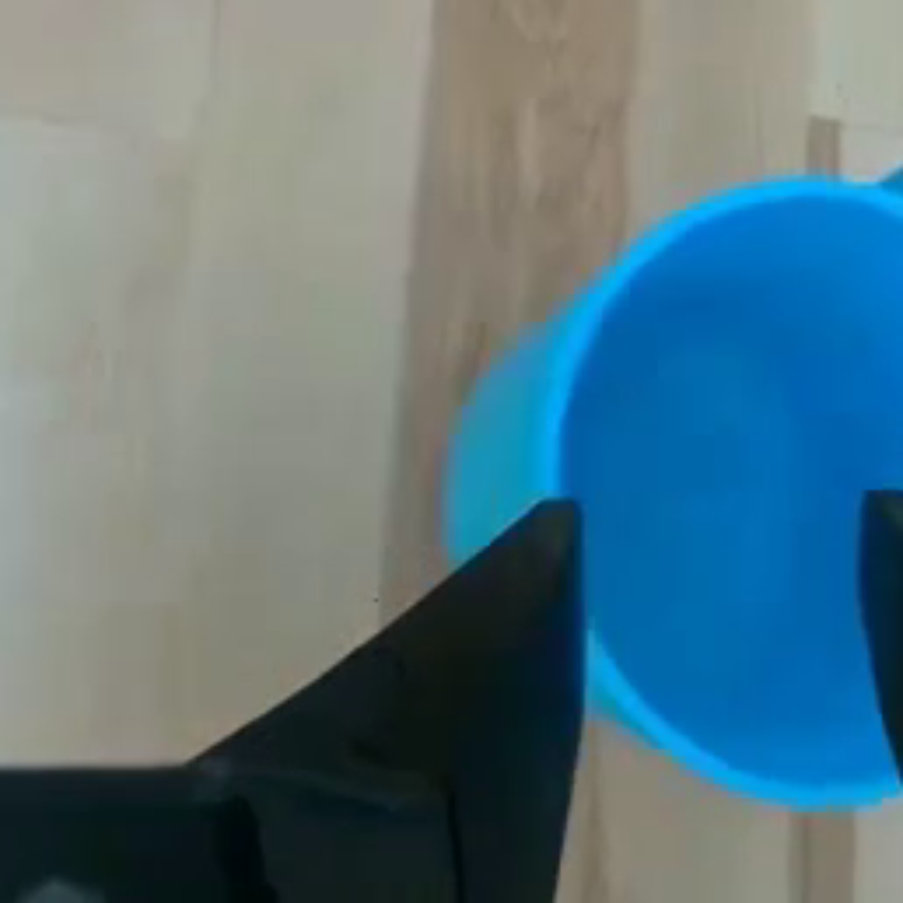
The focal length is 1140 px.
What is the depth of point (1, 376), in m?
0.204
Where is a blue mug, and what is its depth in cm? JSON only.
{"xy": [796, 495], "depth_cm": 20.8}
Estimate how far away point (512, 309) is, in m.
0.238
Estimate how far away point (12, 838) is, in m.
0.035
